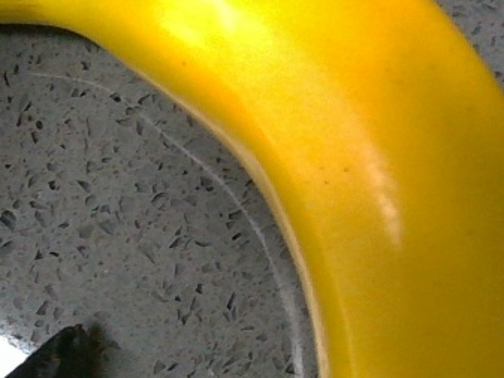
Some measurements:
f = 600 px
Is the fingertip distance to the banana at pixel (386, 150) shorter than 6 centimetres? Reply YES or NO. YES
